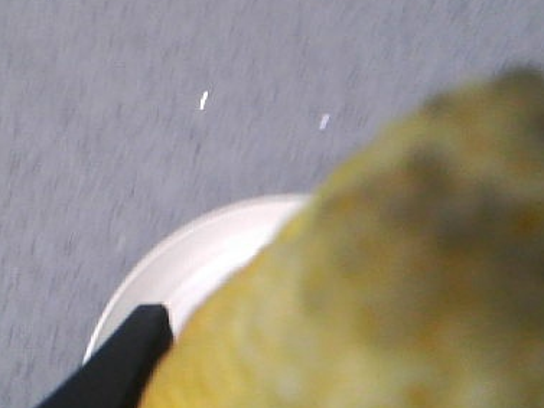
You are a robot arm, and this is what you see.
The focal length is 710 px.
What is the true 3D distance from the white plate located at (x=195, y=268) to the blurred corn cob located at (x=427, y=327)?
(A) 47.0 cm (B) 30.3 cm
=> (B) 30.3 cm
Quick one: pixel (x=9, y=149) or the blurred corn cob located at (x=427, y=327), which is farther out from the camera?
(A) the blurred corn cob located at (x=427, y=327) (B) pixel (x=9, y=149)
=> (B) pixel (x=9, y=149)
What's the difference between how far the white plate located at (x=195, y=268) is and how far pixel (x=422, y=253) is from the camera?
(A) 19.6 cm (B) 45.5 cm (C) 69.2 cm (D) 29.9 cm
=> (D) 29.9 cm
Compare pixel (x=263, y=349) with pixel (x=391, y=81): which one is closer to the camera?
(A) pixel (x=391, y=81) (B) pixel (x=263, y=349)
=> (B) pixel (x=263, y=349)
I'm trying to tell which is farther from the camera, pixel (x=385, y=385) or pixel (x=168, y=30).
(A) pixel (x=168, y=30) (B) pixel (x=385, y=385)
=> (A) pixel (x=168, y=30)
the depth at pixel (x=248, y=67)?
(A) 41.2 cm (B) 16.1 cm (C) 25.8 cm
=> (A) 41.2 cm
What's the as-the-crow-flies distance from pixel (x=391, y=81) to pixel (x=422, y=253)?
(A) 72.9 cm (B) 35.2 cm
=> (B) 35.2 cm
